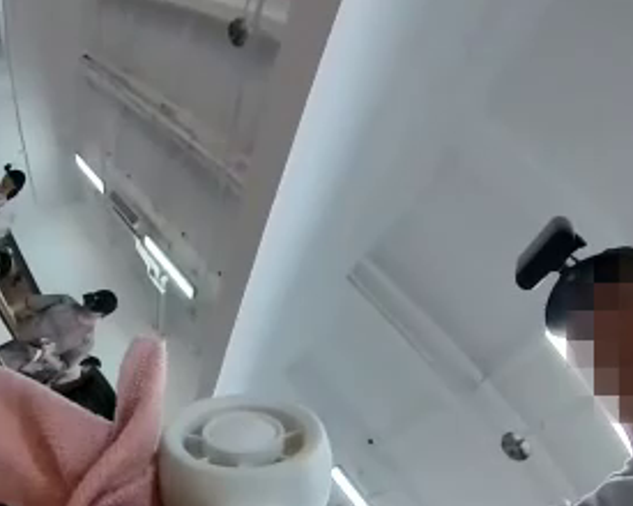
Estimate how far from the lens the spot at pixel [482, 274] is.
Somewhere near 101 in.
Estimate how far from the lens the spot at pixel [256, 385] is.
Somewhere near 140 in.
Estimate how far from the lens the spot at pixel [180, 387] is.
Somewhere near 169 in.
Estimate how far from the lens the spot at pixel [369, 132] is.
Somewhere near 72 in.
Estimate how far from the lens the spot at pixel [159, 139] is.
Somewhere near 179 in.
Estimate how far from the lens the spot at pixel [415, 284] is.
Somewhere near 115 in.
